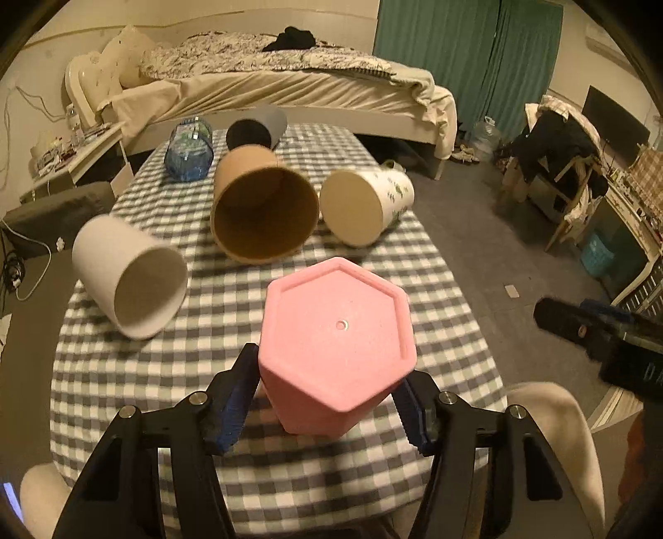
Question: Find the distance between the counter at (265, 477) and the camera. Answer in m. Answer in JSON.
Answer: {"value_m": 0.116}

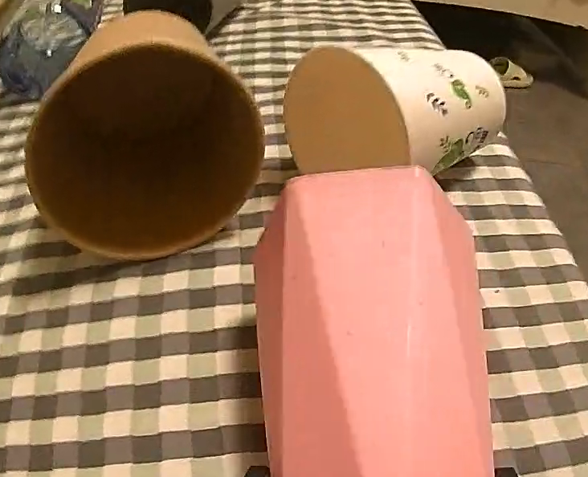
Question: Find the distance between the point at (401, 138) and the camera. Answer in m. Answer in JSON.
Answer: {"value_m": 0.165}

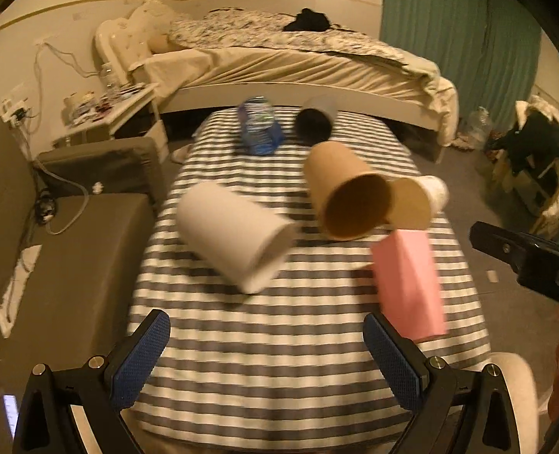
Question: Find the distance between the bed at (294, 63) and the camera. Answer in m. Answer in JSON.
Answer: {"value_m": 0.984}

